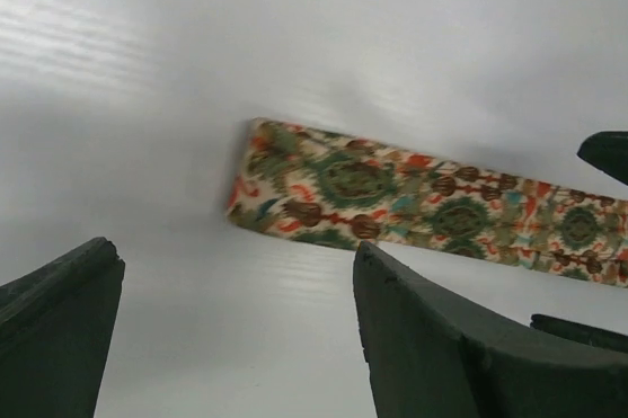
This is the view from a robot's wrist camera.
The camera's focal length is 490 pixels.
Q: What is the separation between the fingertips and the fabric at (334,190), in cm?
A: 6.9cm
